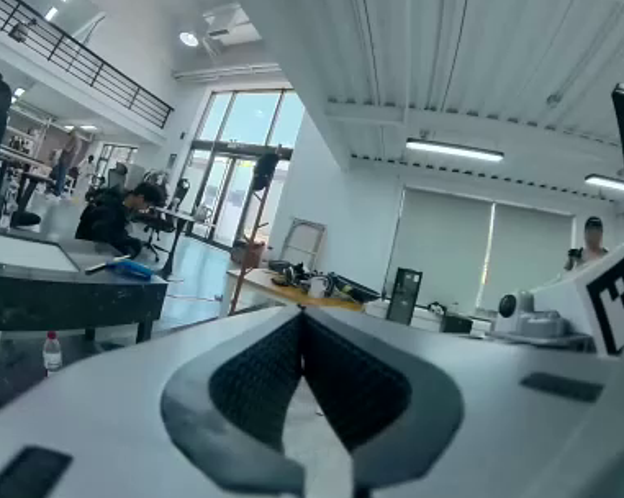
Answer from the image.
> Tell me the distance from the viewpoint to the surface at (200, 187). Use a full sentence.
The range from the camera to the surface at (200, 187) is 5.8 m.
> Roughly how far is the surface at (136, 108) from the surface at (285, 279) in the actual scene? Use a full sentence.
Going straight from the surface at (136, 108) to the surface at (285, 279) covers 6.6 m.
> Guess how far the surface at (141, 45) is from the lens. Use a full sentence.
Judging by eye, the surface at (141, 45) is 4.3 m from the camera.
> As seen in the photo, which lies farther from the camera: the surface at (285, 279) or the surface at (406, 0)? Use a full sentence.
Out of the surface at (285, 279) and the surface at (406, 0), the one further from the camera is the surface at (285, 279).
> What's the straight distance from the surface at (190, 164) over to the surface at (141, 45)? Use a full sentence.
The distance from the surface at (190, 164) to the surface at (141, 45) is 3.7 m.
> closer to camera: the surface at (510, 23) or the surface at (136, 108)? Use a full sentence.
Between the surface at (510, 23) and the surface at (136, 108), the one more in the foreground is the surface at (510, 23).
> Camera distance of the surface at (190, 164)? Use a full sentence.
Seen from the camera, the surface at (190, 164) lies at a depth of 5.9 m.
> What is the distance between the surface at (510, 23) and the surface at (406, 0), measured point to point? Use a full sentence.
The surface at (510, 23) and the surface at (406, 0) sit about 0.8 m from each other.
